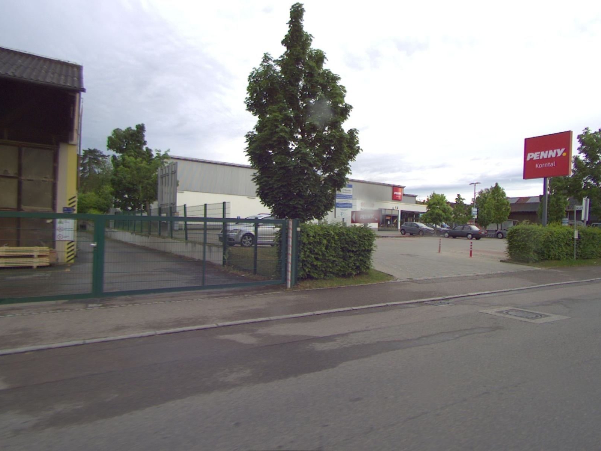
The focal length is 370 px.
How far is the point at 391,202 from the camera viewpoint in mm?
54344

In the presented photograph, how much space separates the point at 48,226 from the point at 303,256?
983cm

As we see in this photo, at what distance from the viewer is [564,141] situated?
1791 centimetres

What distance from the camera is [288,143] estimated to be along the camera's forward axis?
40.6 ft

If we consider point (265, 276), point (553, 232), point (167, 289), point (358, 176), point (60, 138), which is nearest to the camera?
point (167, 289)

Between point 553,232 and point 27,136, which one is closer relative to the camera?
point 27,136

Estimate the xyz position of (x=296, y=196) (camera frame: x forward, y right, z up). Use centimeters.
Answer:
(1233, -14, 92)

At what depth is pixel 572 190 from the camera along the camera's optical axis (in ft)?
75.2

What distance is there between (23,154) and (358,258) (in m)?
12.3

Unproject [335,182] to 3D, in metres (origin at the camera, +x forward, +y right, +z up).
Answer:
(13.11, 1.22, 1.45)

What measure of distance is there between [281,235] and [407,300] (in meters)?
3.42

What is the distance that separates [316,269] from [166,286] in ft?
14.6

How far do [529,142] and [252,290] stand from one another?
57.0 feet

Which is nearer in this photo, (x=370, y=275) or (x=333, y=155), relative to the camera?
(x=370, y=275)

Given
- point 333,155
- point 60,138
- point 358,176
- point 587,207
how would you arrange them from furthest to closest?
point 358,176 → point 587,207 → point 60,138 → point 333,155

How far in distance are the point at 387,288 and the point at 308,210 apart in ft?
17.0

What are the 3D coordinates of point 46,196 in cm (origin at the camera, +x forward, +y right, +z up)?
(1330, -934, 102)

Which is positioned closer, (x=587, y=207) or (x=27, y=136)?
(x=27, y=136)

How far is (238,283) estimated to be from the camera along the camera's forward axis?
935 centimetres

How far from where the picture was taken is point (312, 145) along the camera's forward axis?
12030 millimetres

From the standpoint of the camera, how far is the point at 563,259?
17.8 metres

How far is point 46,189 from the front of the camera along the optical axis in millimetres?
13256

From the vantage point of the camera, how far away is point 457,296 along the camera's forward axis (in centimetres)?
916
